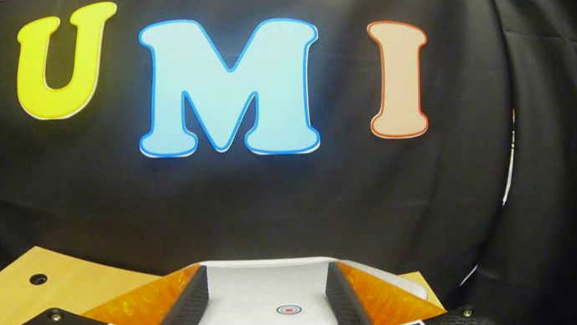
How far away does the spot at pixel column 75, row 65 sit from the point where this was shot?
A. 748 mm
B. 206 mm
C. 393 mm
C
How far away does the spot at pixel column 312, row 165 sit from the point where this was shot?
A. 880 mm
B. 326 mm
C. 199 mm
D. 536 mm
D
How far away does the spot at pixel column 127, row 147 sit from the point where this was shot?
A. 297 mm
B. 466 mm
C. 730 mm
B
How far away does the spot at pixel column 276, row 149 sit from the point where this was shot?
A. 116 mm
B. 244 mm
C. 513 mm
C
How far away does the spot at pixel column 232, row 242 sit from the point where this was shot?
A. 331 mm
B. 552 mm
B
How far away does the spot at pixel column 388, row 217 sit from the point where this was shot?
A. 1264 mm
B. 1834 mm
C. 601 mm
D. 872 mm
C
